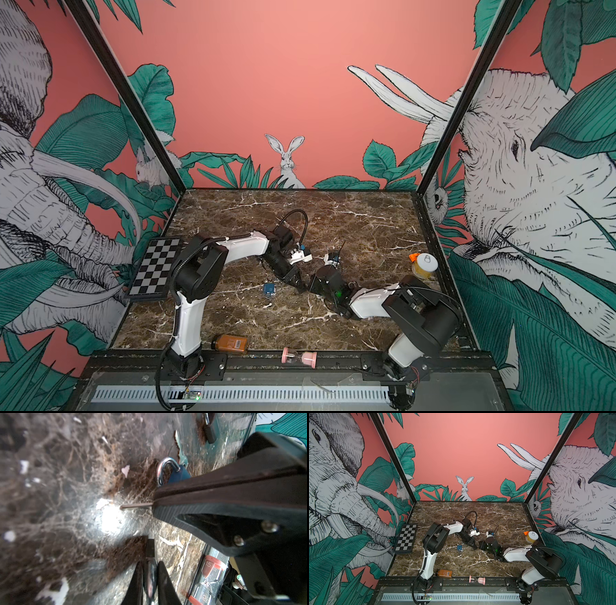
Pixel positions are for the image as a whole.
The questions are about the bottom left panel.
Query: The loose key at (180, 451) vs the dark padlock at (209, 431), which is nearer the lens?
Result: The loose key, by the look of it.
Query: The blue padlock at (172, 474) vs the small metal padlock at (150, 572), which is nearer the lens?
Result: The small metal padlock, by the look of it.
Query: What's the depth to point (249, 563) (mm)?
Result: I'd say 79 mm.
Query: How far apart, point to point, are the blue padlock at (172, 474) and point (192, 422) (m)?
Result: They're about 0.069 m apart.
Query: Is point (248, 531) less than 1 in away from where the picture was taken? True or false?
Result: false
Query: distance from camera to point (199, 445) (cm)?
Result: Around 15.1 cm.
